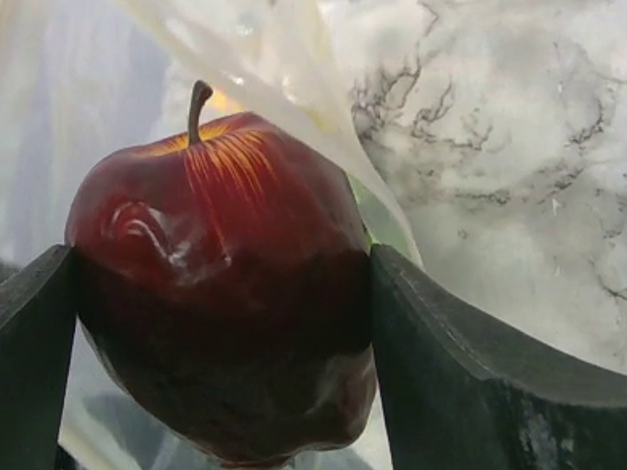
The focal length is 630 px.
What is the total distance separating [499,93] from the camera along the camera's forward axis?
0.907 feet

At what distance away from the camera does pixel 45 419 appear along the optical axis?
0.111 m

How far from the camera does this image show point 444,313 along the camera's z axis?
0.103 metres

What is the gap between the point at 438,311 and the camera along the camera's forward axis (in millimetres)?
104

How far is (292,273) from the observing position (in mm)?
125

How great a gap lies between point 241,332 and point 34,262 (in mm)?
45

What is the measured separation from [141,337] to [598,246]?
184 mm

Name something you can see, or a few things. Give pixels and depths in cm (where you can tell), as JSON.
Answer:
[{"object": "dark red toy apple", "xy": [218, 281], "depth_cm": 12.1}, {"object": "clear zip-top bag", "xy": [98, 0]}]

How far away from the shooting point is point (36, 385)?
0.345ft

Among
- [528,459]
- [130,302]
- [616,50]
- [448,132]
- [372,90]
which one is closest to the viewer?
[528,459]

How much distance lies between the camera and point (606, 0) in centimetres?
23.2

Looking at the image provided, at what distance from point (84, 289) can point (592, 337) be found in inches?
7.68

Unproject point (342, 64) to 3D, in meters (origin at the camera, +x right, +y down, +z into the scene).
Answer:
(0.017, -0.102, 0.372)

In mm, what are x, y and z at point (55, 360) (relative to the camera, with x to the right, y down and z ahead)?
(-48, 23, 116)

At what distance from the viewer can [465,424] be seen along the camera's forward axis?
83 millimetres

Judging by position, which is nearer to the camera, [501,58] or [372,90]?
[501,58]

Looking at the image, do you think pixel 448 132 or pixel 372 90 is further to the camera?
pixel 372 90

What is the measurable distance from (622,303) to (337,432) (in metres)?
0.140
